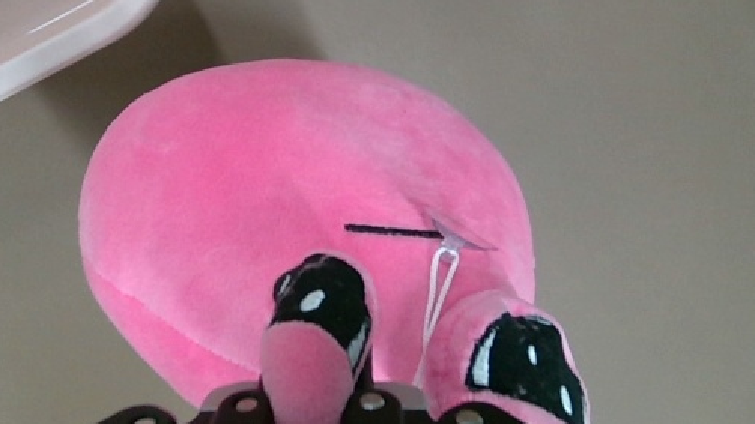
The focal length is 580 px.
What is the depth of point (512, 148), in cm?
49.0
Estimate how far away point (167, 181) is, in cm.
19.5
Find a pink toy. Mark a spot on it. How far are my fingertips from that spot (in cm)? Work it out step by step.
Where the fingertips would meet: at (323, 357), depth ≈ 16.4 cm
Pink toy: at (289, 217), depth ≈ 18.3 cm
Forward = object depth − fingertip depth = 18.3 − 16.4 = 1.9 cm
Right of the fingertips ≈ -1.2 cm
Down from the fingertips ≈ -3.7 cm
Straight-line distance = √(forward² + right² + down²) = √(1.9² + (-1.2)² + (-3.7)²) = 4.3 cm
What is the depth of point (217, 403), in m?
0.12
